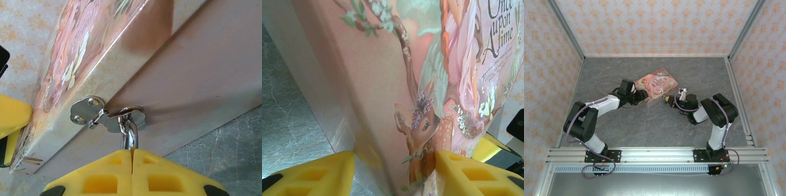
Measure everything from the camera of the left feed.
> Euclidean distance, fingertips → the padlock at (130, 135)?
0.012 metres.
